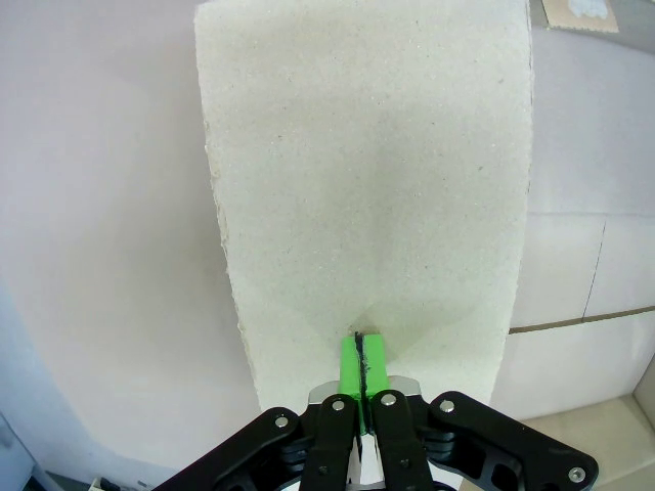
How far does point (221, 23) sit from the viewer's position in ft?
0.35

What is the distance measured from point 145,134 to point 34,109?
126 mm

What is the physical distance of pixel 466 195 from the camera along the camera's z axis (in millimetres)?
124

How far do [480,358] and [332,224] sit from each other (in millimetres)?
91

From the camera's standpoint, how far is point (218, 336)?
29.7cm

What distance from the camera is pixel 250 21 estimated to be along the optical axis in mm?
105

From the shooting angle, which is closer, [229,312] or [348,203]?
[348,203]

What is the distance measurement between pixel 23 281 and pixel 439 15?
0.43 metres

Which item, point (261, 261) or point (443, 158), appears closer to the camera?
point (443, 158)

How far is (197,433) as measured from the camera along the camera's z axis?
1.189 ft

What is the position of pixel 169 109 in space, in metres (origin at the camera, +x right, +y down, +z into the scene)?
(-0.105, -0.094, 0.224)

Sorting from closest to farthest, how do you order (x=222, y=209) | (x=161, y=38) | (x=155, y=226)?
(x=222, y=209) → (x=161, y=38) → (x=155, y=226)

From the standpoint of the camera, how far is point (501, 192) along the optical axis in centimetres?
12.2

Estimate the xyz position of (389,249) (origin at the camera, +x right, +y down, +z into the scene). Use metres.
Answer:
(0.024, 0.000, 0.135)

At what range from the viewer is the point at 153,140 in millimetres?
234

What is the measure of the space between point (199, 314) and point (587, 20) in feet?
1.03

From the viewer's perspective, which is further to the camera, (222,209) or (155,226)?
(155,226)

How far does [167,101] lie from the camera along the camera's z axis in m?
0.22

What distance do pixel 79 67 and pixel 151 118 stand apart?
0.273 ft

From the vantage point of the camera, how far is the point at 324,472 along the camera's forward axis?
7.5 centimetres

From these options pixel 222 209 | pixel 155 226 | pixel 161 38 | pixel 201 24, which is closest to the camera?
pixel 201 24

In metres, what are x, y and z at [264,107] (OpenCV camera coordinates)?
(-0.020, -0.048, 0.118)

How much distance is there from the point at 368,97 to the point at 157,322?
0.891ft
